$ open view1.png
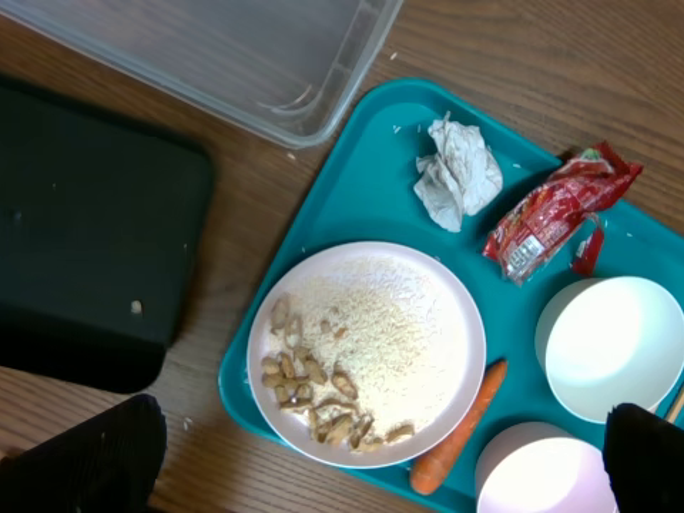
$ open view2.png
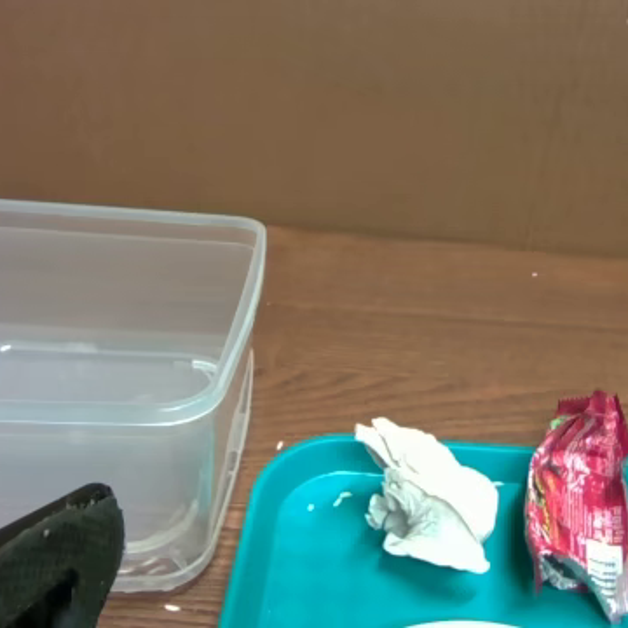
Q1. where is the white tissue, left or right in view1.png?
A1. right

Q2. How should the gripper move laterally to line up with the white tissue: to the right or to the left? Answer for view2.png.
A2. right

